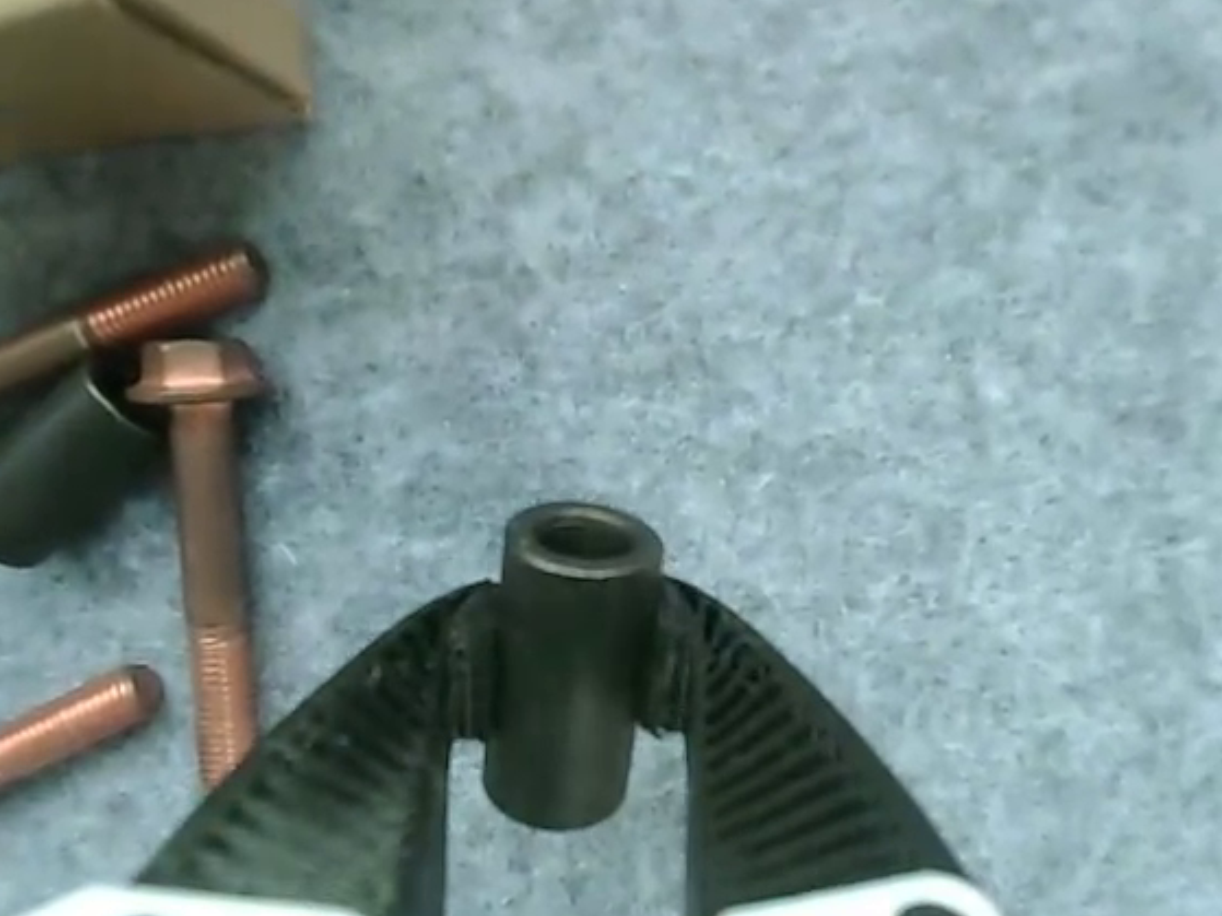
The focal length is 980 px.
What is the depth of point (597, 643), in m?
0.106
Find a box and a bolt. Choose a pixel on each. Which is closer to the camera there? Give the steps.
Box: pixel (81, 20), depth: about 11.1 cm
Bolt: pixel (200, 377), depth: about 14.9 cm
Depths: 11.1 < 14.9
Closer to the camera: box
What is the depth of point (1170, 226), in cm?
14.4
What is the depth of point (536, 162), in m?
0.154
